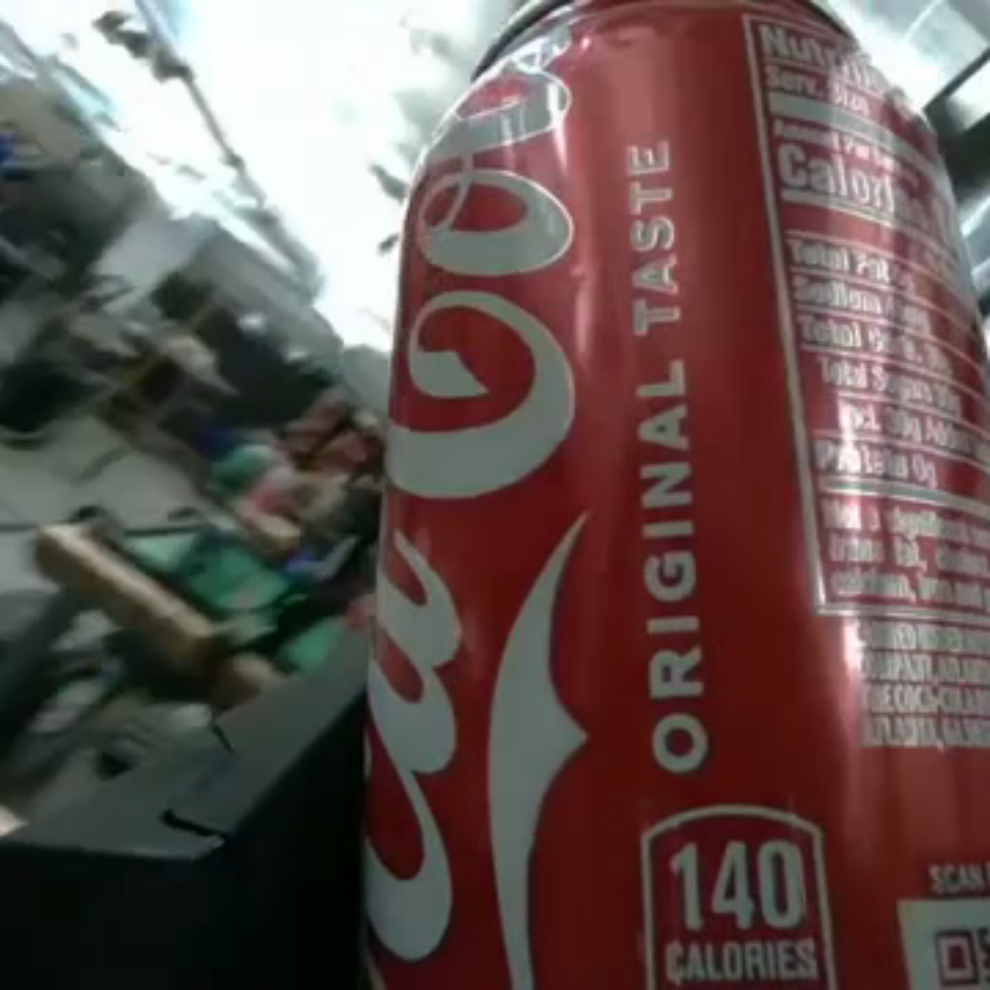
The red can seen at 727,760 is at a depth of 6.2 centimeters.
